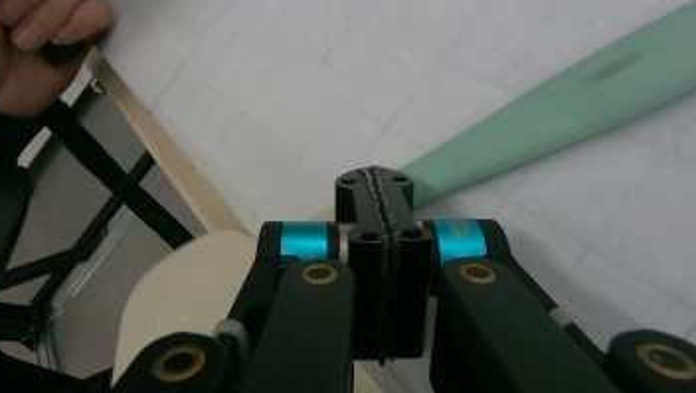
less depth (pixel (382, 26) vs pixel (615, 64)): Pixel (615, 64)
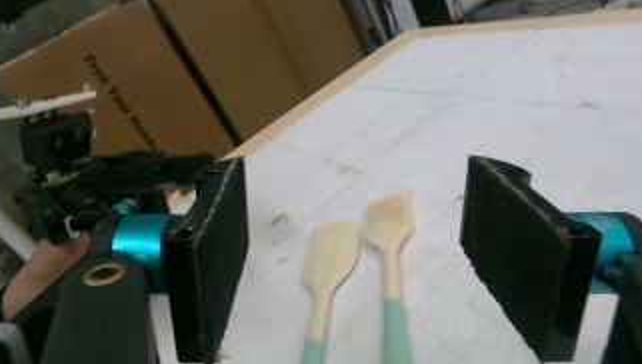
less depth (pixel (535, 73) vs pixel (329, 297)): Pixel (329, 297)
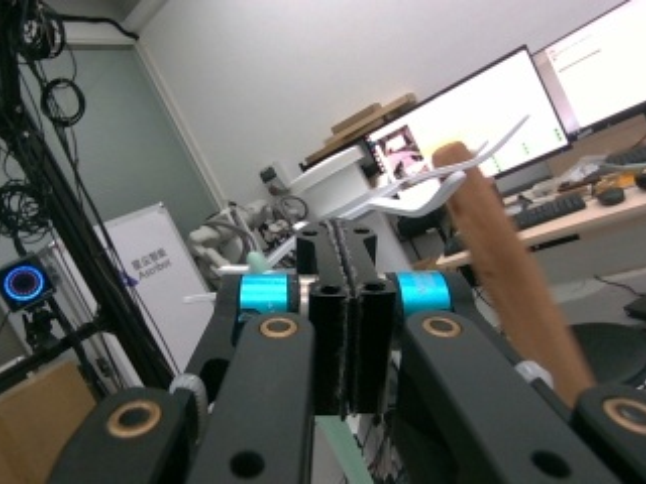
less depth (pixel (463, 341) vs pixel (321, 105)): Pixel (463, 341)
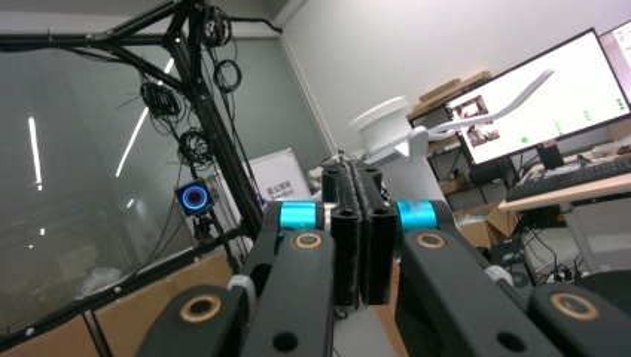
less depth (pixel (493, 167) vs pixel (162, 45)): Pixel (162, 45)
